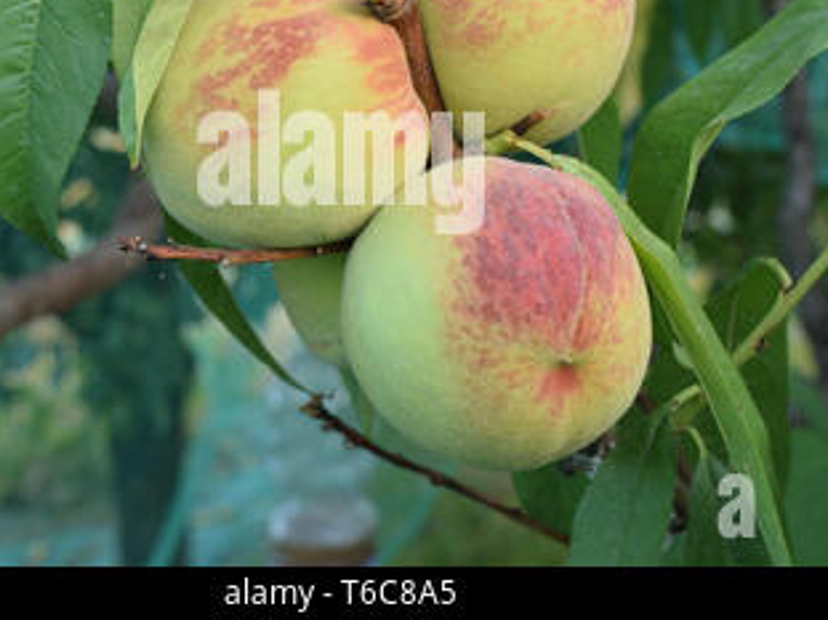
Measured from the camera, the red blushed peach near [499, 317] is 15 inches away.
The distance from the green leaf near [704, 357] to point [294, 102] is 4 inches.
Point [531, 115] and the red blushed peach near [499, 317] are 2 inches apart.
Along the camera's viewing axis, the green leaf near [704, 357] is 15 inches out.
